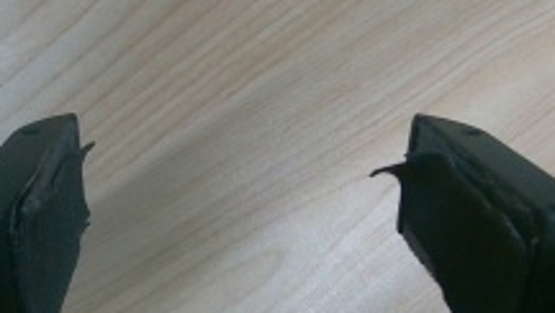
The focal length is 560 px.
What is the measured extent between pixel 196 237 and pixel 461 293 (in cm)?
8.5

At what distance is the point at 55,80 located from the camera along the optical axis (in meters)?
0.157

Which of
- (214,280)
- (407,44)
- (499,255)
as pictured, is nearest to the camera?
(499,255)

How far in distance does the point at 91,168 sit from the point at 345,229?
0.079m

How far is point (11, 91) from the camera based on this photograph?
0.153 m

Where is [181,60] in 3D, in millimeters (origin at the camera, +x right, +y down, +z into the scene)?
(-29, -29, 168)

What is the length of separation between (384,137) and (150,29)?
0.080 m

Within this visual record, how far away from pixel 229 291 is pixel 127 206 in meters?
0.039

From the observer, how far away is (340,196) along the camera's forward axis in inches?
6.90

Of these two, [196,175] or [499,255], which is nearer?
[499,255]

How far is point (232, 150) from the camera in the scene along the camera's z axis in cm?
16.8

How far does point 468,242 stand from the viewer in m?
0.093

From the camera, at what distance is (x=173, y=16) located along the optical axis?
16.9 cm

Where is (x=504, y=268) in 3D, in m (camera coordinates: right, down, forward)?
(0.032, 0.016, 0.083)

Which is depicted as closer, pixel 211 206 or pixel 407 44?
pixel 211 206

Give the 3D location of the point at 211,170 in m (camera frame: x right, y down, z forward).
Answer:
(-0.020, 0.004, 0.165)

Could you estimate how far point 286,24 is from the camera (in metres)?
0.178

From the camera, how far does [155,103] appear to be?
0.164m

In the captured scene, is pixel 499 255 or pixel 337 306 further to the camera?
pixel 337 306

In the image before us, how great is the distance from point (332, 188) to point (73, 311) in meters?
0.085

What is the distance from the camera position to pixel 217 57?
17.1cm

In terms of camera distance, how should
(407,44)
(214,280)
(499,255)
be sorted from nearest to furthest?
(499,255) < (214,280) < (407,44)

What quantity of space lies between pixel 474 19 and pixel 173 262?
0.128 metres
